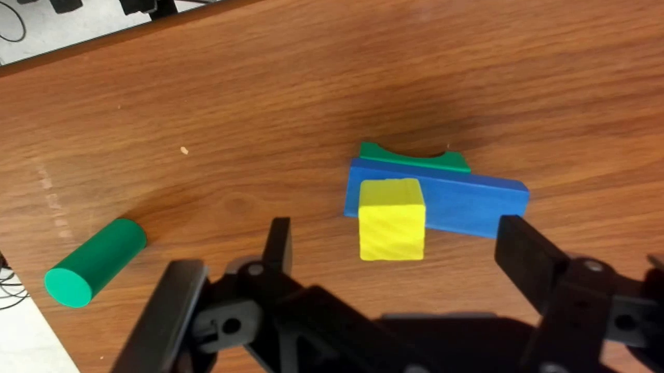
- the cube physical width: 0.028 meters
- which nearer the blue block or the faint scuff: the blue block
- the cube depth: 0.163 meters
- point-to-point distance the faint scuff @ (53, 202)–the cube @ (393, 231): 0.254 meters
